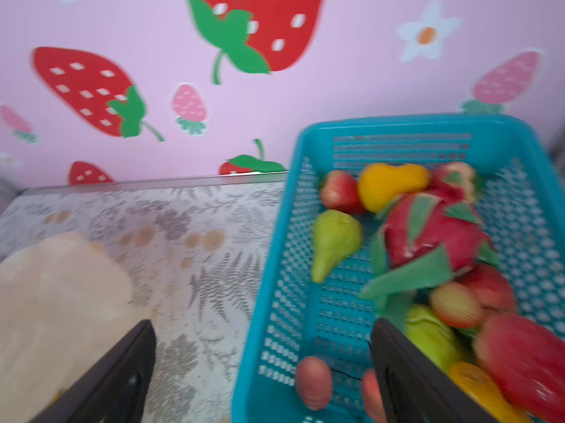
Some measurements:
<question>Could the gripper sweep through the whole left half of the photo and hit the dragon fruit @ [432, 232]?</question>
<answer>no</answer>
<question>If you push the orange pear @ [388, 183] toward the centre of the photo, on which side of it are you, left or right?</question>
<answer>right</answer>
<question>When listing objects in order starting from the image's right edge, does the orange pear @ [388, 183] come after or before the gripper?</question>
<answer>before</answer>
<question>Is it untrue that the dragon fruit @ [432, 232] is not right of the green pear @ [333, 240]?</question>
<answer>yes</answer>
